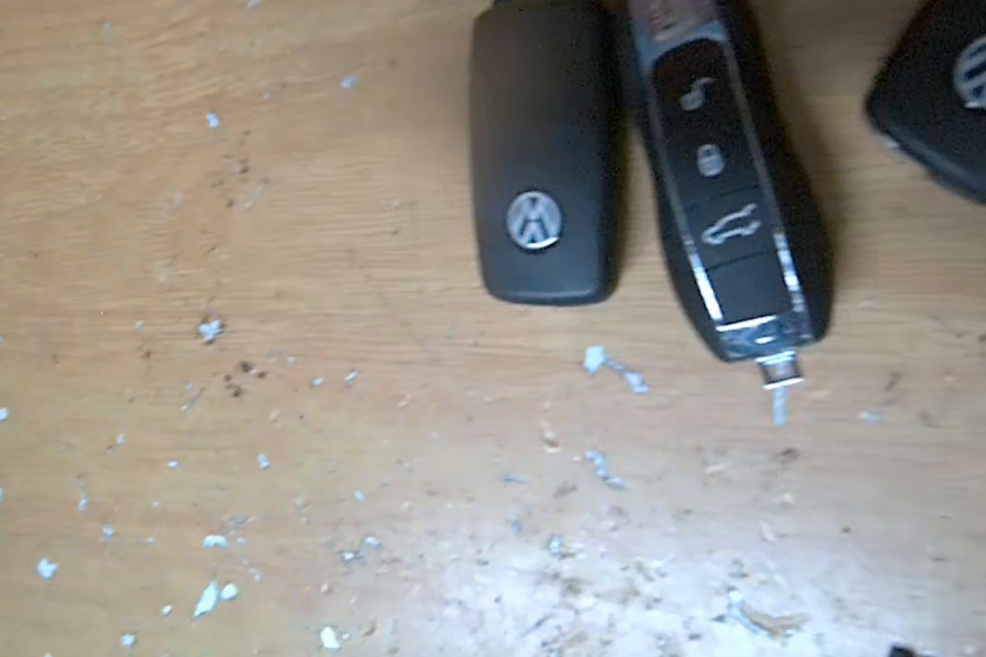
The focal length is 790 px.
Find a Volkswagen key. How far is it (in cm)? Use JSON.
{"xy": [541, 149], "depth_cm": 17.0}
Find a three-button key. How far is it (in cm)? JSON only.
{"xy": [726, 160], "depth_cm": 15.2}
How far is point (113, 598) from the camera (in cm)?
26.5
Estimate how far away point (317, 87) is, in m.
0.210
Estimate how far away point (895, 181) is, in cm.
15.8
